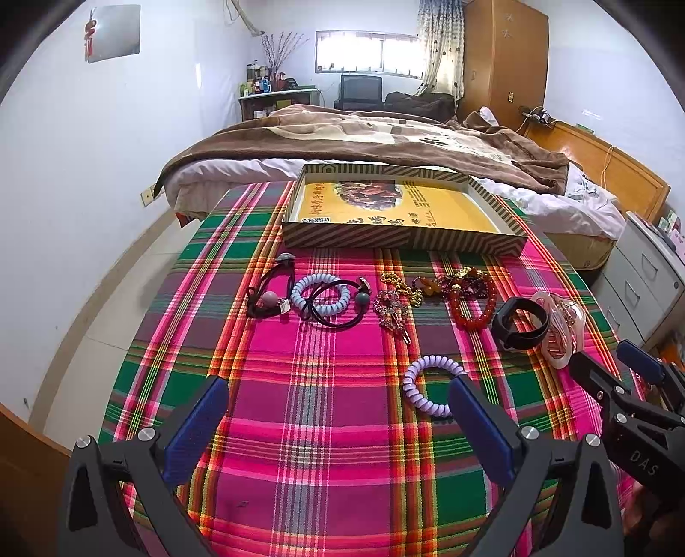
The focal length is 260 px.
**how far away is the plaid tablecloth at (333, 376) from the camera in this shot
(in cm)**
19.3 centimeters

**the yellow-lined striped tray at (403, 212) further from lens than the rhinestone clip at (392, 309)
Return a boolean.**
true

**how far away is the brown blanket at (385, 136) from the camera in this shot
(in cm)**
97.2 centimeters

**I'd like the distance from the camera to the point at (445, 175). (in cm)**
44.7 centimeters

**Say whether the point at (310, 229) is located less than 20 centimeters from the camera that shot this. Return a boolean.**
false

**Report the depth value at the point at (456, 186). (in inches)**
18.0 inches

